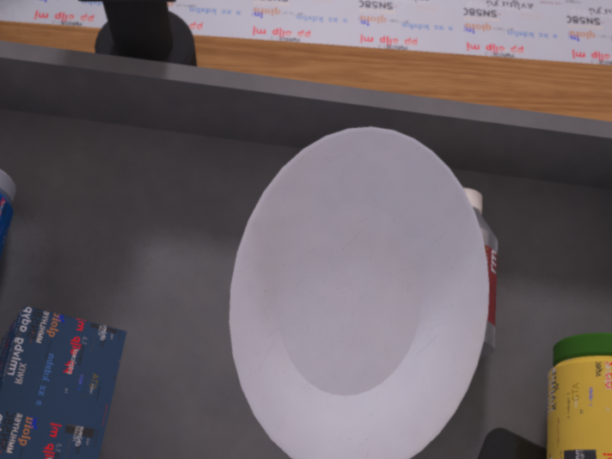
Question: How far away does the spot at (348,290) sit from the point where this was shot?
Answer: 0.490 metres.

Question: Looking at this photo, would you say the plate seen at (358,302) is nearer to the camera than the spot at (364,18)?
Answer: Yep.

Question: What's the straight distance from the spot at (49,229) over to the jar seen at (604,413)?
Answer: 0.400 metres.

